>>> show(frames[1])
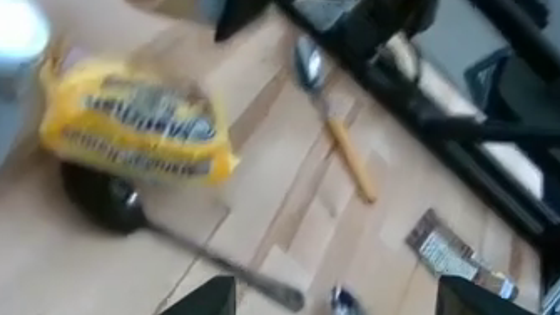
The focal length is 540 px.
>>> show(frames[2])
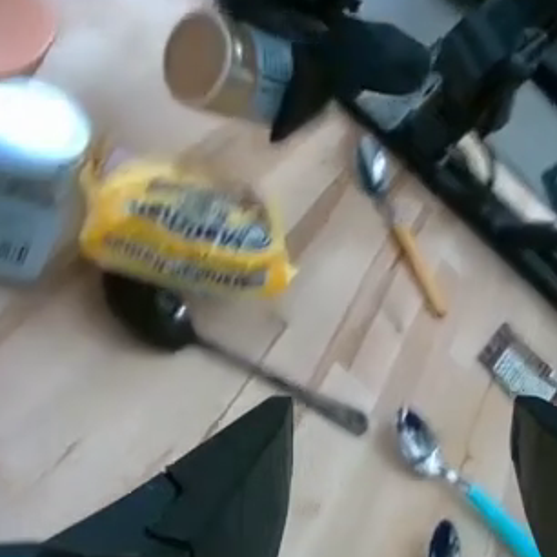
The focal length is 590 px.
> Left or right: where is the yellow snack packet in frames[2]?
left
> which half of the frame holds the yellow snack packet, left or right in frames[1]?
left
